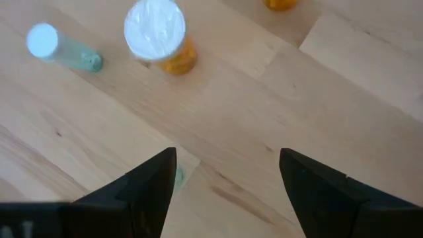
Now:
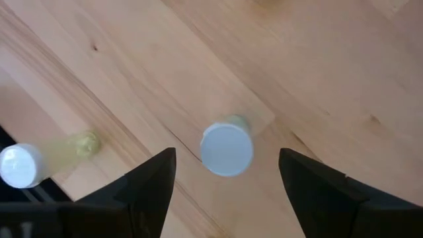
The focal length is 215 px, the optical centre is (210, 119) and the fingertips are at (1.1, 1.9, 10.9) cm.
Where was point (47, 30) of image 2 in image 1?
[19, 127]
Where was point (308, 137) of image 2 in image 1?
[227, 172]
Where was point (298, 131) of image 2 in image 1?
[221, 169]
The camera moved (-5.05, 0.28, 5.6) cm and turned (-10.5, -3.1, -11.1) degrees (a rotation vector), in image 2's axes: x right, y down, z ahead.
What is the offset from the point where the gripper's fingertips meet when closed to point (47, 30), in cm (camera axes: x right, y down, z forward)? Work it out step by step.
Same point in image 1: (19, 127)
Lens distortion: small
With the camera's turn undone = (19, 127) rotated by (10.5, 3.1, 11.1) degrees = (40, 53)
Shift in y = 53 − 30 = 23 px
Pixels from centre = 53 − 119 = -66 px
Depth = (focal length × move down − pixels from centre × move ahead) ÷ shift = (215 × 0.28 − (-66) × 5.6) ÷ 23 = (60.2 − (-369.6)) ÷ 23 = 429.8 ÷ 23 = 18.7 cm
Right of the camera ≈ -14.4 cm
Down from the camera ≈ -7.9 cm
Offset = (right, down, depth) − fingertips = (-14.4, -7.9, 18.7) − (1.1, 1.9, 10.9) = (-15.5, -9.8, 7.8) cm
If I closed now, would that point be between the fingertips? no
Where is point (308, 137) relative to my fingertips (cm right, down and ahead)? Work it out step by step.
Same point in image 1: (227, 172)
Lens distortion: small
With the camera's turn undone = (227, 172) rotated by (10.5, 3.1, 11.1) degrees = (232, 135)
Shift in x = 232 − 308 = -76 px
Pixels from centre = 232 − 210 = 22 px
Depth = (focal length × move right − pixels from centre × move ahead) ÷ shift = (215 × (-5.05) − 22 × 5.6) ÷ (-76) = (-1085.75 − 123.2) ÷ (-76) = -1208.95 ÷ (-76) = 15.9 cm
Right of the camera = (x − centre x) × depth ÷ focal length = (308 − 210) × 15.9 ÷ 215 = 7.2 cm
Down from the camera = (y − centre y) × depth ÷ focal length = (137 − 119) × 15.9 ÷ 215 = 1.3 cm
Offset = (right, down, depth) − fingertips = (7.2, 1.3, 15.9) − (1.1, 1.9, 10.9) = (6.1, -0.6, 5.0) cm
If I closed now, would that point be between the fingertips? no
